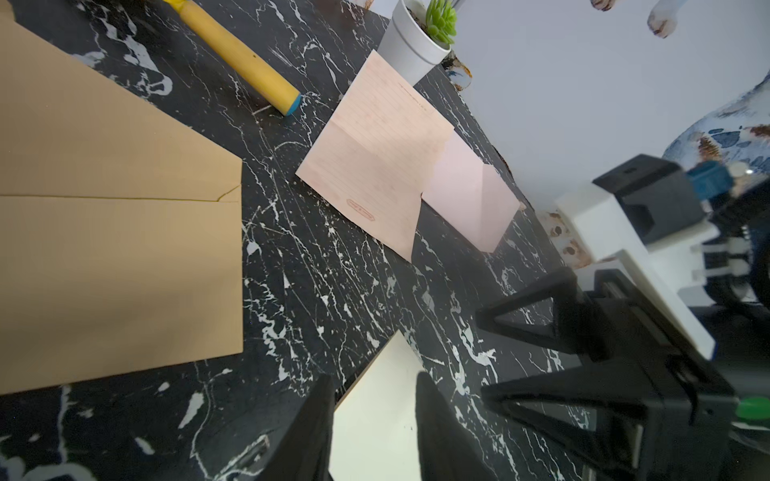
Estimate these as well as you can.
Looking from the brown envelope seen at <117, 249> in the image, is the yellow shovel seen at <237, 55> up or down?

up

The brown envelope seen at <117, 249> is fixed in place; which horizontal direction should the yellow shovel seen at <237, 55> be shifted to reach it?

left

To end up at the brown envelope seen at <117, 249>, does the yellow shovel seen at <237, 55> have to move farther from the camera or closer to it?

closer

